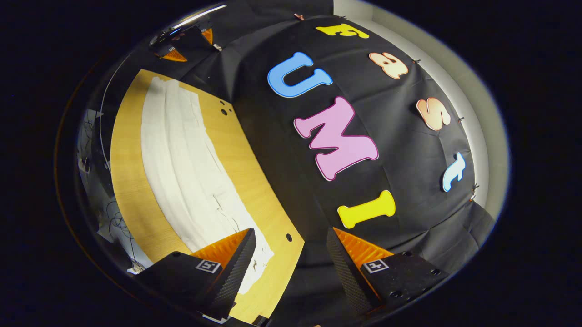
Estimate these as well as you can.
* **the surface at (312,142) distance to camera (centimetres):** 71.8
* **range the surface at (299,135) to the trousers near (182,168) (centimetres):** 57.4
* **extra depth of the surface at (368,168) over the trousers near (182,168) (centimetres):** 27.1
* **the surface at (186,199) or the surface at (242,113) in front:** surface at (186,199)
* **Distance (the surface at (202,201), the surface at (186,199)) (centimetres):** 6.0
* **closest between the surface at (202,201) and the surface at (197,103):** surface at (202,201)
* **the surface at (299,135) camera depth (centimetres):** 74.1
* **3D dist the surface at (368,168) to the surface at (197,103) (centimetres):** 94.1
